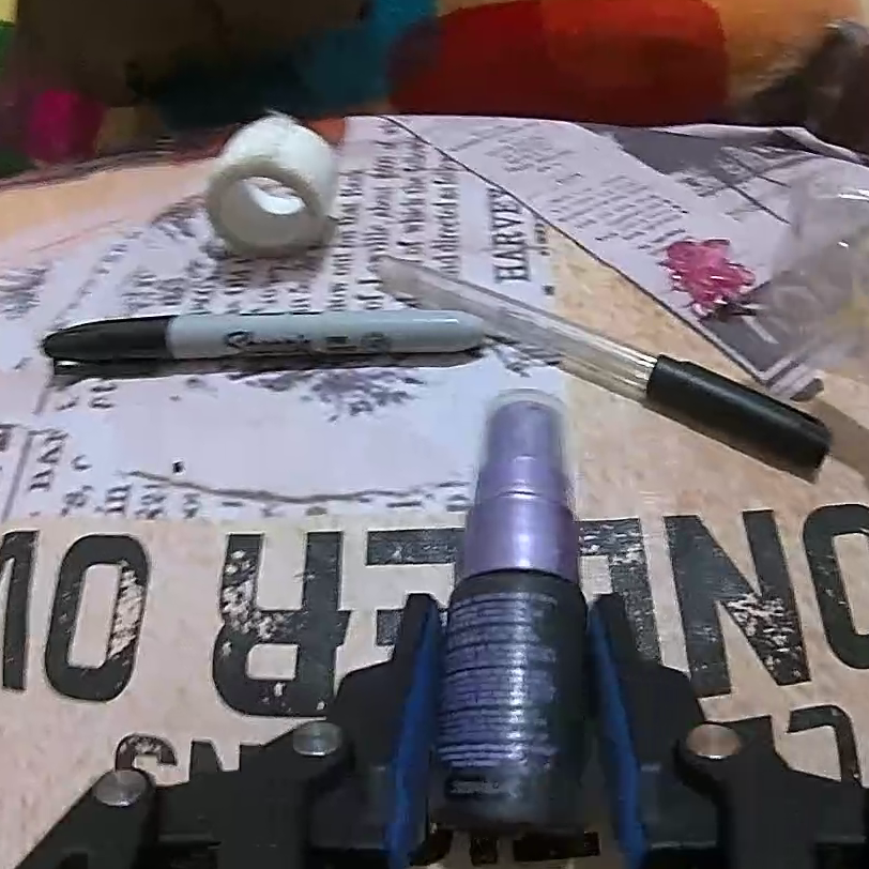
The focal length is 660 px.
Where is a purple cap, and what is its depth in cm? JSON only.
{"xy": [518, 521], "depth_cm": 11.8}
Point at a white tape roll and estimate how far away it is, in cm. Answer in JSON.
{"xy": [275, 173], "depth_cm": 16.1}
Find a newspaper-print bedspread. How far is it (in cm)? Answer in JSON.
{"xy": [203, 536], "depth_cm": 13.6}
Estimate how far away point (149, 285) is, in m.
0.182
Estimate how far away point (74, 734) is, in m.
0.108
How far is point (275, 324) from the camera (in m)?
0.157
